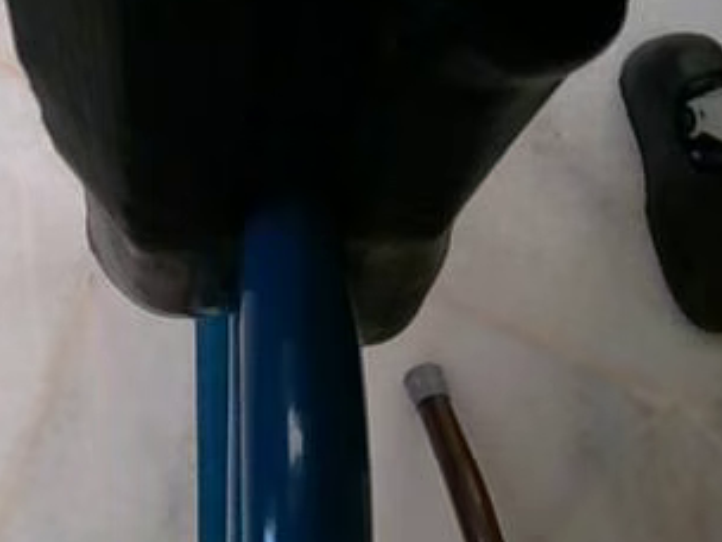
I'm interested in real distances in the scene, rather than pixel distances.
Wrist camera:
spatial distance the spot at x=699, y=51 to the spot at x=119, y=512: 461 mm
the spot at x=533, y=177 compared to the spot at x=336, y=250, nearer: the spot at x=336, y=250
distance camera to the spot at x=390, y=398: 595 mm
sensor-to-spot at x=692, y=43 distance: 635 mm
